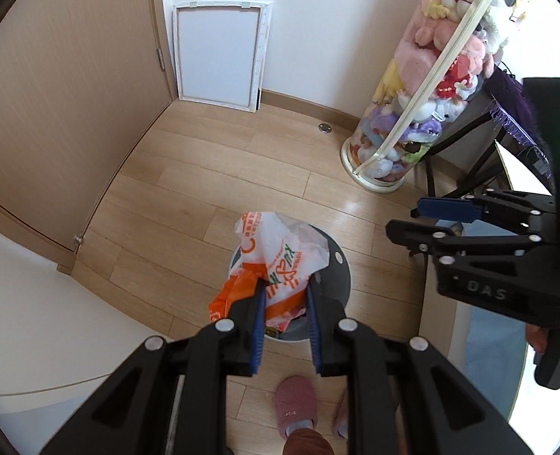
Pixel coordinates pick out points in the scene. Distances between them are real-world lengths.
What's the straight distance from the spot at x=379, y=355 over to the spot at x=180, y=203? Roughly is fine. 750 millimetres
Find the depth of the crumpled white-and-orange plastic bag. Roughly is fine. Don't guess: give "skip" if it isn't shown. 110 millimetres
